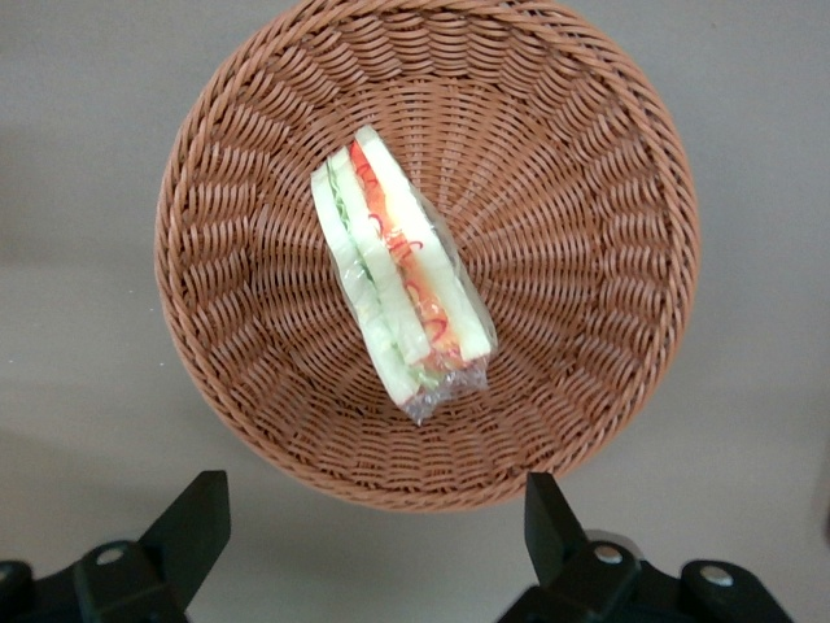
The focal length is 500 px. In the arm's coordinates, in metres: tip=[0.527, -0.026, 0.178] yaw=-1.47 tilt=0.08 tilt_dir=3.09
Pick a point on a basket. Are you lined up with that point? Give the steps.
Basket: pixel (532, 130)
Spot straight below the gripper: (401, 332)
Offset right in the picture ≈ 0.078 m
Offset up in the picture ≈ 0.126 m
Picture right, in the arm's axes = (cos(yaw), sin(yaw)) = (cos(-1.47), sin(-1.47)) = (0.101, -0.995)
Picture up, in the arm's axes = (-sin(yaw), cos(yaw)) = (0.995, 0.101)
Move = offset right · picture right + offset up · picture up = 0.078 · (0.101, -0.995) + 0.126 · (0.995, 0.101) = (0.133, -0.065) m
Target = tip + move = (0.527, -0.026) + (0.133, -0.065) = (0.660, -0.091) m
Length of the move = √(0.133² + (-0.065)²) = 0.148 m
Lined up (within 0.02 m)? 0.148 ≥ 0.02, so no
